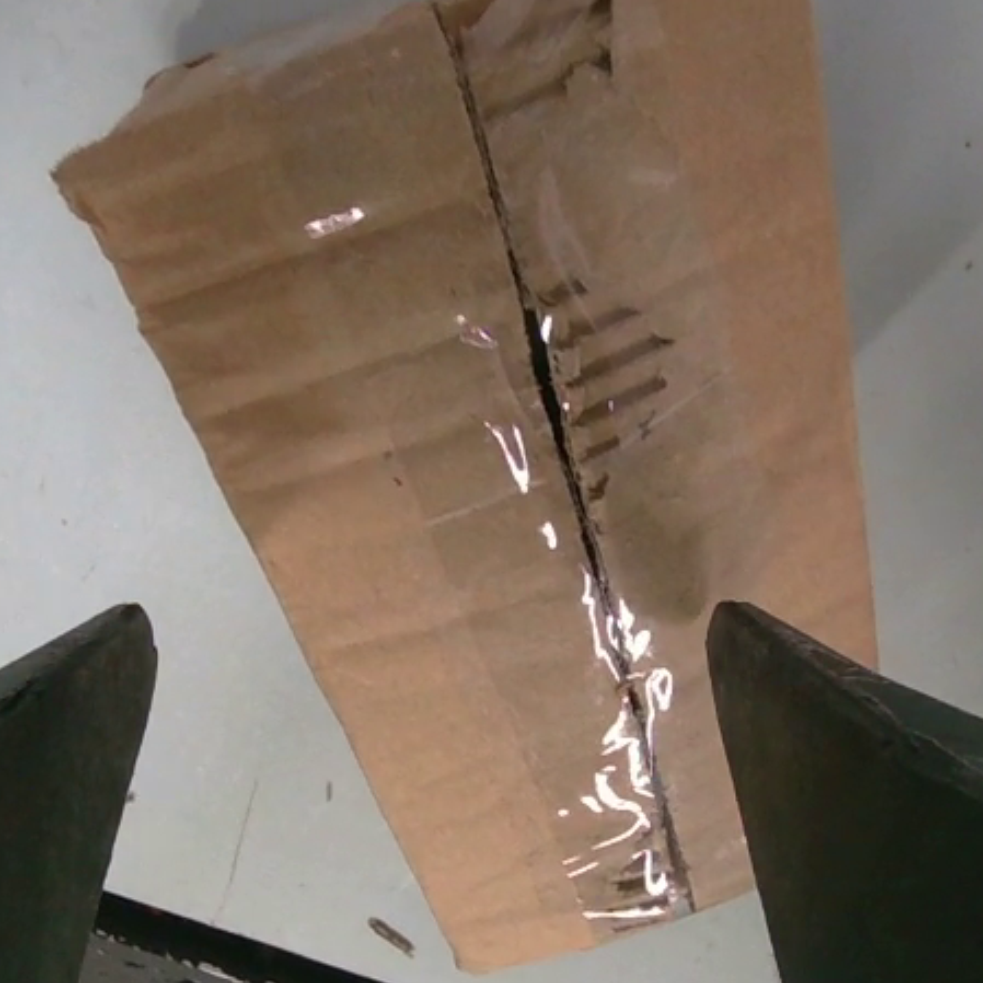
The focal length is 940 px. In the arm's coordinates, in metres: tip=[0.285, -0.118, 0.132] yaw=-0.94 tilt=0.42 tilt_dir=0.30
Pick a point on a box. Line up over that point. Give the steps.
Box: pixel (460, 215)
Where the gripper would land: (427, 616)
Error right in the image ≈ 0.005 m
Error up in the image ≈ 0.063 m
Image right, in the arm's axes = (cos(yaw), sin(yaw)) = (cos(-0.94), sin(-0.94)) = (0.590, -0.808)
Image up, in the arm's axes = (-sin(yaw), cos(yaw)) = (0.808, 0.590)
Move = error right × image right + error up × image up = 0.005 × (0.590, -0.808) + 0.063 × (0.808, 0.590) = (0.054, 0.033) m
New position = tip + move = (0.285, -0.118) + (0.054, 0.033) = (0.339, -0.085) m
Distance to move = √(0.054² + 0.033²) = 0.063 m
Lined up to begin with (within 0.02 m)? 0.063 ≥ 0.02, so no
